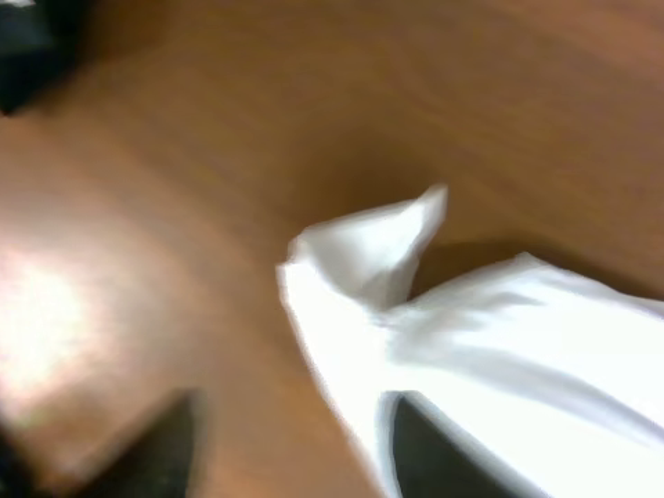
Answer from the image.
Q1. Camera distance of the point at (324, 473) (cm)?
A1. Approx. 34.9cm.

Q2. Seen from the camera, which is farther off, the point at (560, 443) or the point at (89, 361)?
A2. The point at (89, 361).

Q3. Under 20cm from the camera, the point at (584, 194)? Yes or no?
A3. No.

Q4. What distance separates the point at (278, 198) from the camera (cm)?
A4. Approx. 38.7cm.

Q5. From the camera, how far is the point at (334, 194) (cm)?
A5. Approx. 37.7cm.

